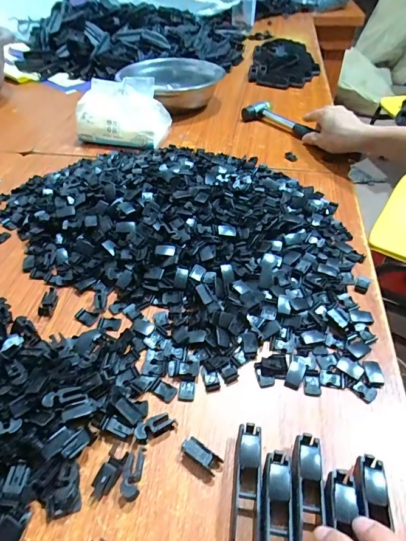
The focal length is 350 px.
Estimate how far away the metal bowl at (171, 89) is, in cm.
68.5
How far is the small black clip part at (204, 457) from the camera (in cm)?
23.3
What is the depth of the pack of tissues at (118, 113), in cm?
55.2
